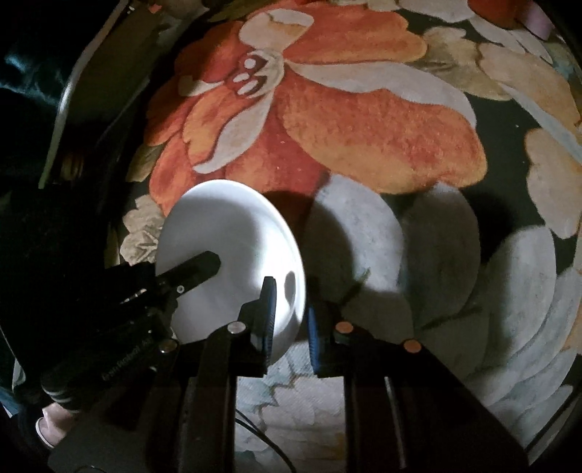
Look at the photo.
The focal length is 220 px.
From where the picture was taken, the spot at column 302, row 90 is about 15.3 cm away.
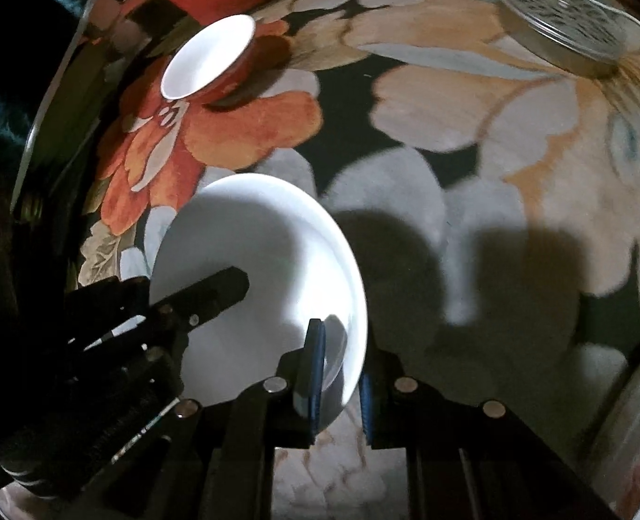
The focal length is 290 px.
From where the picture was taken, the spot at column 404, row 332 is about 16.5 cm away.
